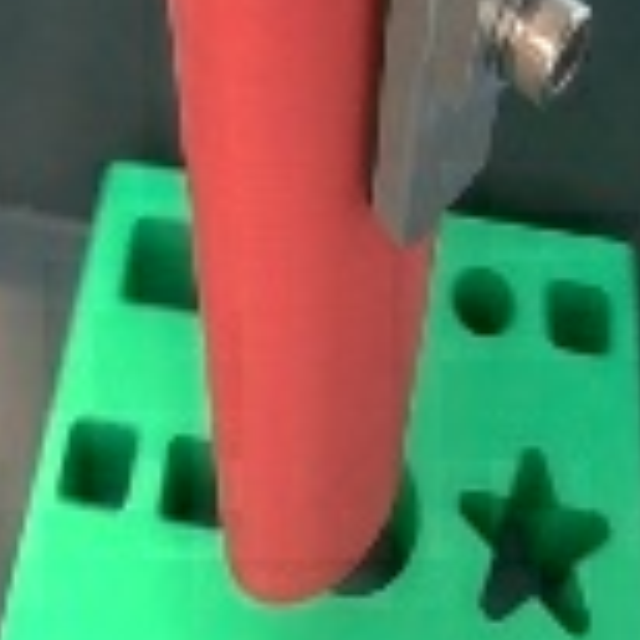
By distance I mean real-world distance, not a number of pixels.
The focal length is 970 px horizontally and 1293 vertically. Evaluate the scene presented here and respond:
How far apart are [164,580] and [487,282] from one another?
0.17m

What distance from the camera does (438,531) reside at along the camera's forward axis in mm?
363

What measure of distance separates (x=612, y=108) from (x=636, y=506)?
12.3 cm

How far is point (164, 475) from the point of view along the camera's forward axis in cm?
37.0

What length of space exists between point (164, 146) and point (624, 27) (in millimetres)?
204

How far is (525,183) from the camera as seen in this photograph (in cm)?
43.5

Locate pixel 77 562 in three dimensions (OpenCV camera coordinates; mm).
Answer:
(-88, 66, 350)

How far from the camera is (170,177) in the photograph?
426mm

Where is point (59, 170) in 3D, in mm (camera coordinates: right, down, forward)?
(-126, -54, 459)

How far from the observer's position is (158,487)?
0.36 meters

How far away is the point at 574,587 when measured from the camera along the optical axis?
0.36m

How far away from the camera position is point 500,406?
38.6 centimetres

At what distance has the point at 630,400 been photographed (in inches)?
15.36

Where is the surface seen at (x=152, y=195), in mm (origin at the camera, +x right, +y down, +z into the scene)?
(-74, -41, 420)

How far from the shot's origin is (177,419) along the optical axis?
1.234 feet
